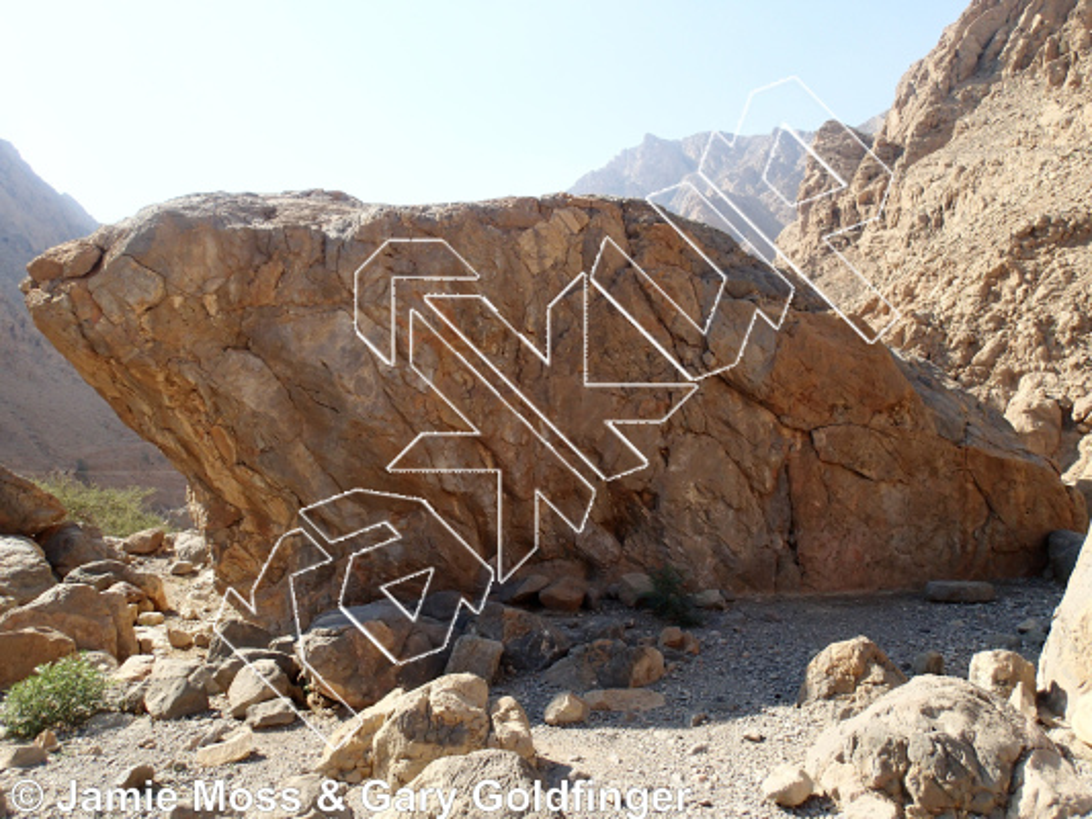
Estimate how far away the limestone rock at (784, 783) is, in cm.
346.1
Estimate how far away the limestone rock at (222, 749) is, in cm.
453.5
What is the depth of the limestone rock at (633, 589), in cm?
717.2
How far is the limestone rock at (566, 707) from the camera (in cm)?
481.2
